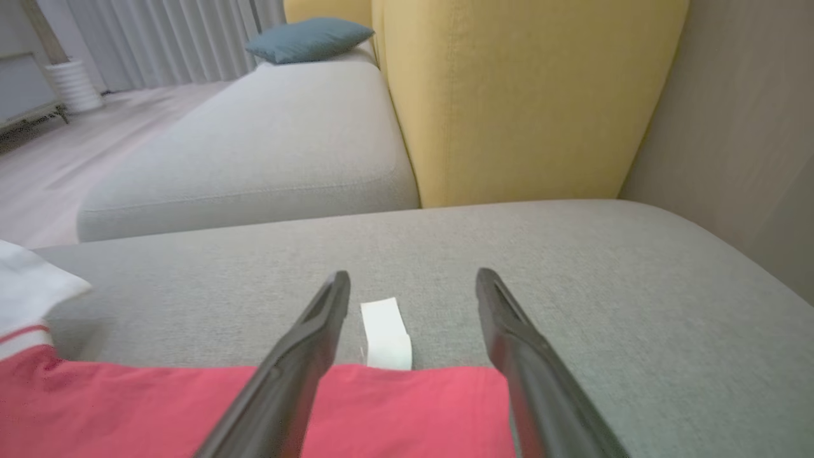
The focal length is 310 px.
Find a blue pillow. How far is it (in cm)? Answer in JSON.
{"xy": [312, 40], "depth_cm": 131.7}
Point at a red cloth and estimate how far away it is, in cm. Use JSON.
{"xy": [83, 409], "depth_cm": 16.0}
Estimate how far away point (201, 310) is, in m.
0.225
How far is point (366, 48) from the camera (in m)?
1.587
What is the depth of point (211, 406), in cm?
16.3
